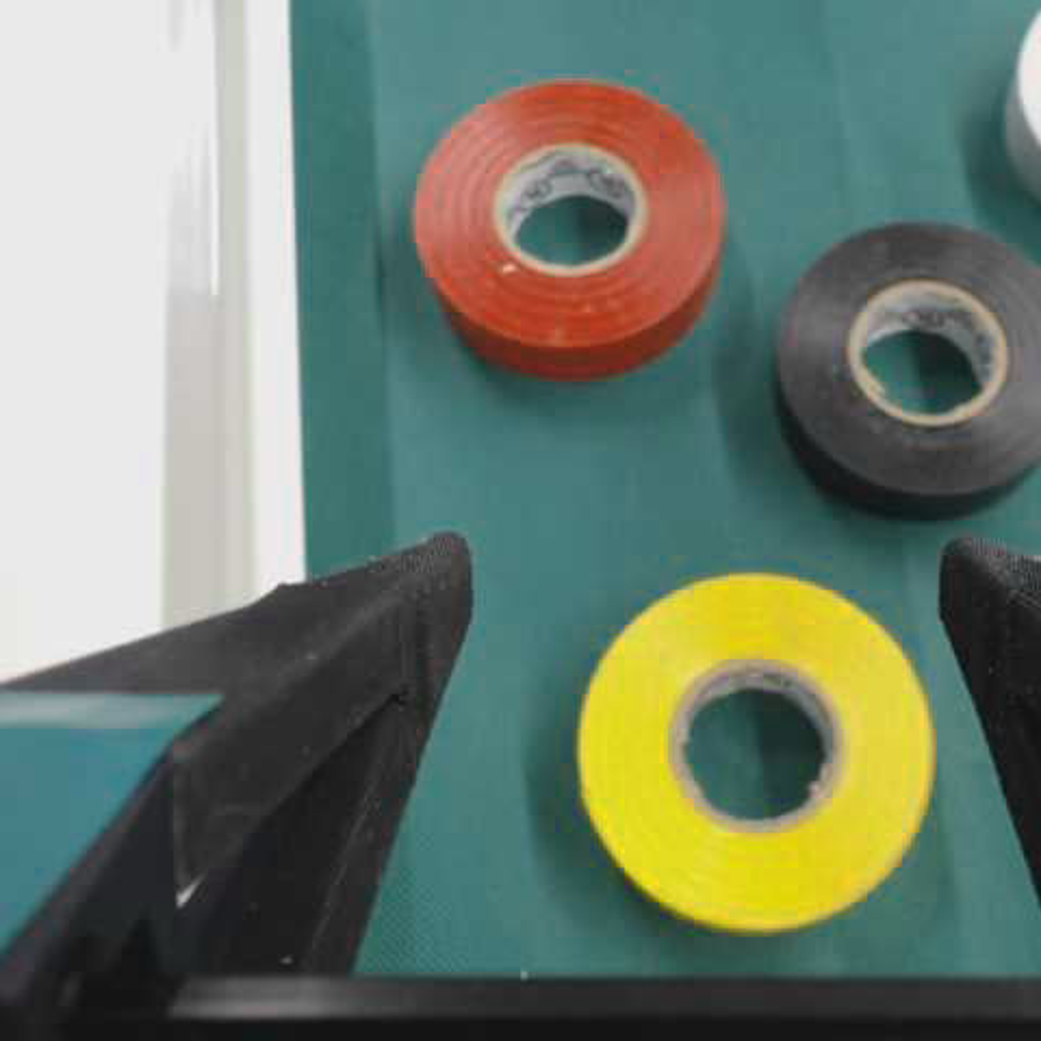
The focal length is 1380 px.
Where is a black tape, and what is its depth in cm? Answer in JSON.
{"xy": [879, 460], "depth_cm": 30.9}
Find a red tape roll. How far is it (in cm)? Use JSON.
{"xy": [543, 142], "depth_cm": 33.5}
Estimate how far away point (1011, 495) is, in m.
0.326
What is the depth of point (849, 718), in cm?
28.9
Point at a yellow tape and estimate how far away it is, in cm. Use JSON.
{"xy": [729, 634], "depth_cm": 29.5}
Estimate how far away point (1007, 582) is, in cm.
13.6
